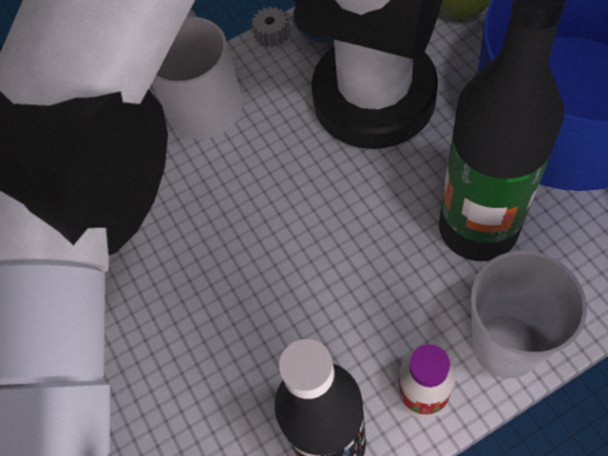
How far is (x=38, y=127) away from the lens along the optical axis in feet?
1.16

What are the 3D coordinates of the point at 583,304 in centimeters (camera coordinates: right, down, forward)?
(20.8, 5.7, 53.0)

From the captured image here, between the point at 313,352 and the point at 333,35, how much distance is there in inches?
12.85

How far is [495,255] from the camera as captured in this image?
658 millimetres

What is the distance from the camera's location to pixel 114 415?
0.63 meters

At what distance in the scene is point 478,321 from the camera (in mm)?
532

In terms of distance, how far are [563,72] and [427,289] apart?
0.29m

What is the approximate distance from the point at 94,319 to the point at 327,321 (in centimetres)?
30.9

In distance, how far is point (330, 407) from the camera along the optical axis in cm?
44.0

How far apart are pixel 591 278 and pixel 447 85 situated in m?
0.25

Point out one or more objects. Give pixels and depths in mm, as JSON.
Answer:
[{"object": "mug", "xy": [205, 94], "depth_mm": 701}, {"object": "bottle", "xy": [426, 381], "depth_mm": 532}]

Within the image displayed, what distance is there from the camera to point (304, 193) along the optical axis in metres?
0.72

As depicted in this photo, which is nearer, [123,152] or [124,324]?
[123,152]

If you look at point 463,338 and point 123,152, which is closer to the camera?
point 123,152

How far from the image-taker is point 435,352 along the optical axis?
54.1 centimetres

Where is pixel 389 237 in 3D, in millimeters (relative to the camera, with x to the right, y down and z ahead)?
(83, 9, 688)

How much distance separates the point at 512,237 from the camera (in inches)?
25.19
